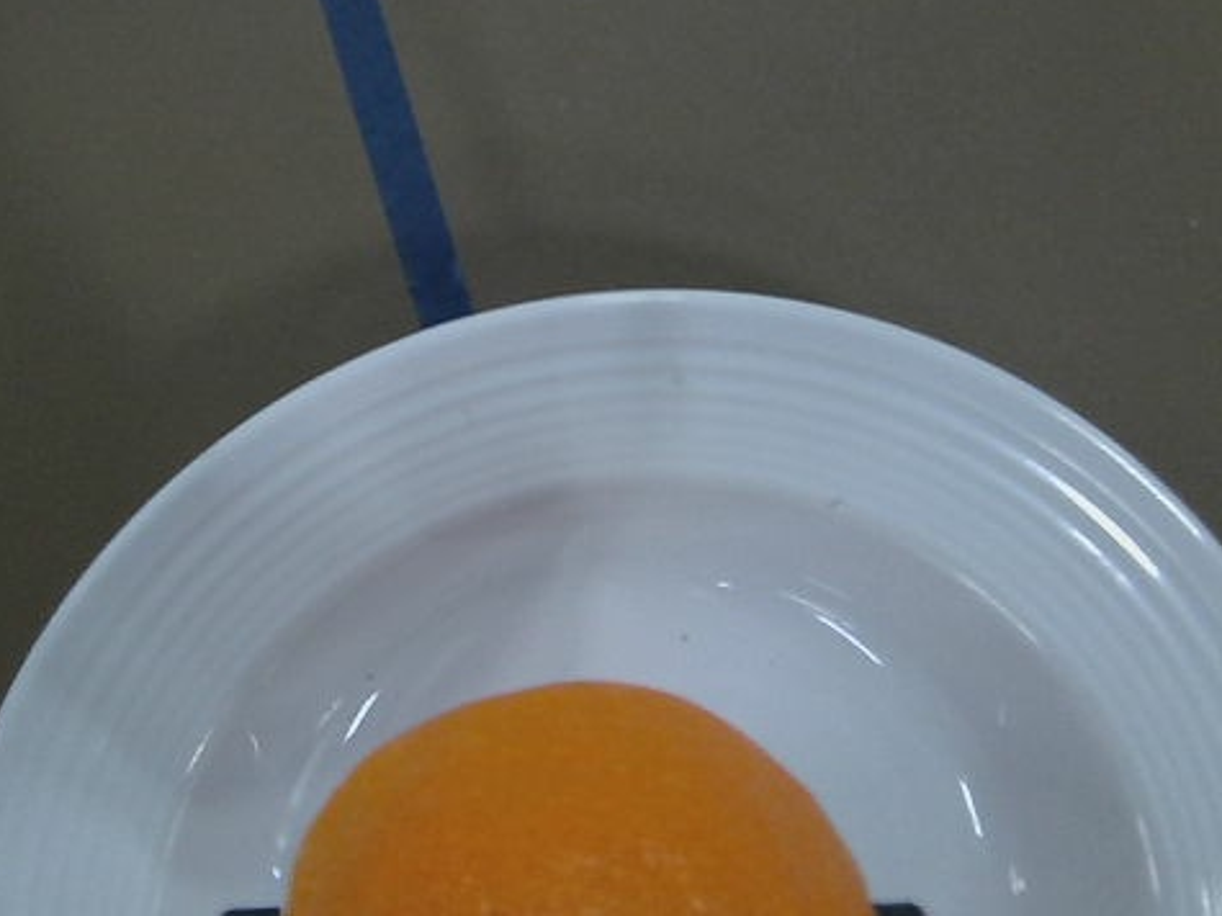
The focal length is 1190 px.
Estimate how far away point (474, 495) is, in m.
0.174
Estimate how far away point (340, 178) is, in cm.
19.4
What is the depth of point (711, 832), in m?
0.135
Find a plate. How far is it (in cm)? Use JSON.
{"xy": [793, 515], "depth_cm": 17.8}
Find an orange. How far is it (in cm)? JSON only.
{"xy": [587, 798], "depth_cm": 13.6}
